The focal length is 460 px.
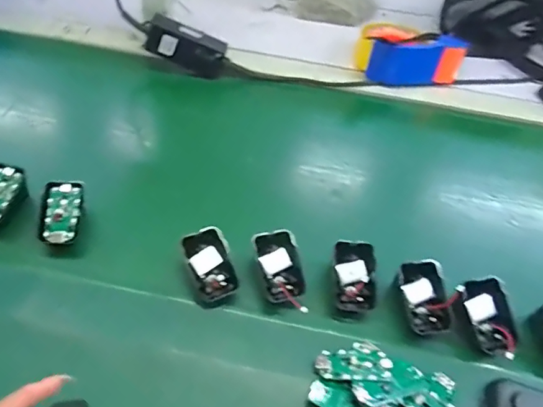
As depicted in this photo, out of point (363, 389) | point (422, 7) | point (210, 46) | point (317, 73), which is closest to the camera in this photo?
point (363, 389)

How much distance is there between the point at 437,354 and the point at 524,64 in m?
0.647

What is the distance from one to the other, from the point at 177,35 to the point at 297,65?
19.0cm

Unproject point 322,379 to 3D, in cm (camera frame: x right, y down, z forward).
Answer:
(4.4, 15.4, 41.6)

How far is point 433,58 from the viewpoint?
71.7cm

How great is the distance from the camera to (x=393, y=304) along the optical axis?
49.0 cm

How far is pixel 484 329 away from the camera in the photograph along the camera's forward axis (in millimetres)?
474

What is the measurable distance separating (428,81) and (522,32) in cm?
30.0

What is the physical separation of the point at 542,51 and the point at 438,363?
65.7 centimetres

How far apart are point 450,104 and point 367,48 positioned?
0.161 m

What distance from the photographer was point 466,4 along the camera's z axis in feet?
2.727

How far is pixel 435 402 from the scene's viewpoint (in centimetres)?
41.4

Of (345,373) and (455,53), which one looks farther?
(455,53)

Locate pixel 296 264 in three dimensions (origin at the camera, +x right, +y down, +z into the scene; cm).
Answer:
(2.4, 6.2, 47.5)

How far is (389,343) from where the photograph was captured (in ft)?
1.577

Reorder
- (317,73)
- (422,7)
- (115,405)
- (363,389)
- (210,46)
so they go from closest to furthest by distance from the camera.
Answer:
(363,389), (115,405), (210,46), (317,73), (422,7)

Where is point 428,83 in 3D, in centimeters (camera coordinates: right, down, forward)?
(24.3, -18.8, 74.2)

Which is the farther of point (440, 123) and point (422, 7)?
point (422, 7)

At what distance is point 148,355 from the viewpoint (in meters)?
0.479

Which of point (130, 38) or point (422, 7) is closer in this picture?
point (130, 38)

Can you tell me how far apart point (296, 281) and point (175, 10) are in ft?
1.709

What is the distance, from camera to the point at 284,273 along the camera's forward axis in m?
0.475

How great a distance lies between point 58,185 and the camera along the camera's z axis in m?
0.474
